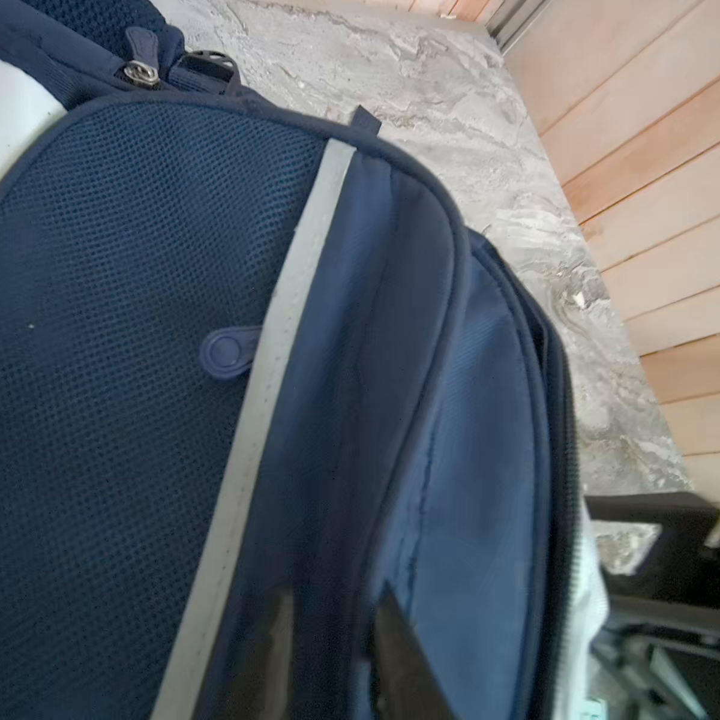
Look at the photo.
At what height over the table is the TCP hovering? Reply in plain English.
To bring its tips level with the table, the hand must descend 5.3 inches.
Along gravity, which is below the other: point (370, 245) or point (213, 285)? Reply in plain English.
Of point (370, 245) and point (213, 285), point (213, 285) is lower.
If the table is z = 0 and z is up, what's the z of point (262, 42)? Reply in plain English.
Measured up from the table, point (262, 42) is at 0.0 inches.
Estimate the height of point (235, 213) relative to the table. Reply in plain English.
Point (235, 213) is 4.2 inches above the table.
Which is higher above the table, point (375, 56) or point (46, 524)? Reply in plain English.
Of point (375, 56) and point (46, 524), point (46, 524) is higher.
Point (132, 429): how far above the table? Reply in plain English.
Relative to the table, the height of point (132, 429) is 3.9 inches.
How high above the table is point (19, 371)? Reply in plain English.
Measured up from the table, point (19, 371) is at 3.6 inches.
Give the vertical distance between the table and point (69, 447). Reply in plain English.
Measured up from the table, point (69, 447) is at 3.8 inches.
